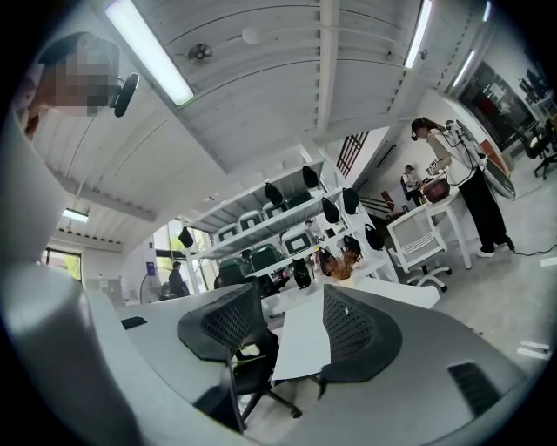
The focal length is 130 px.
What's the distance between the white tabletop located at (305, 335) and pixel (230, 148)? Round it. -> 8 feet
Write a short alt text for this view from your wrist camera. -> Fisheye view of a bright workspace with shelves, people and black gripper fingers in the foreground.
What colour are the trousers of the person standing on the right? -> Black
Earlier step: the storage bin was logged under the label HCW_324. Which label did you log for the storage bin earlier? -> The storage bin was logged under the label HCW_324.
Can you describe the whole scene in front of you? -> I'm looking through a wide, tilted fisheye view into a bright indoor workspace with a pale ceiling and strip lights. There are shelves holding dark and pale items in the middle, and black mesh-patterned gripper fingers in the foreground. A few people are around the room, including one standing at a white table on the right.
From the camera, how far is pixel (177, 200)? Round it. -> 7 feet
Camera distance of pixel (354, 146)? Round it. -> 13 feet
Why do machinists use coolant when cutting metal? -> Coolant carries away heat and reduces friction, which helps the cutting tool last longer.
